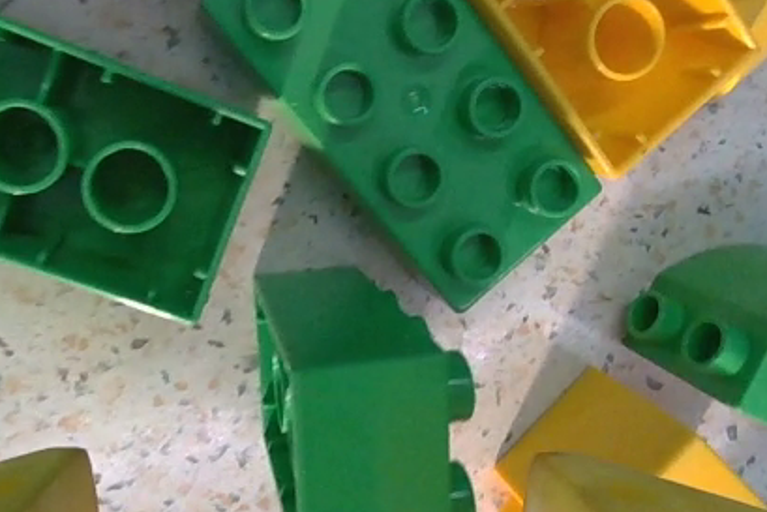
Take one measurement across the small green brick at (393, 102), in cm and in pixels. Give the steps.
Physical span ≈ 3.0 cm
Edge pixels: (327, 156), (485, 29)
Span in pixels = √((485 - 327)² + (156 - 29)²) = 203 px
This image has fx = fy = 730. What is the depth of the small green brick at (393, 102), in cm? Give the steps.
Depth = focal length · physical span / span in pixels = 730 · 3.0 / 203 = 10.8 cm
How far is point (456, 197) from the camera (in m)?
0.113
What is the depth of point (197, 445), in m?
0.134
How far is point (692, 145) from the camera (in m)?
0.140
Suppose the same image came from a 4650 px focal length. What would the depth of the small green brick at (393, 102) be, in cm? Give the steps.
Depth = focal length · physical span / span in pixels = 4650 · 3.0 / 203 = 68.7 cm
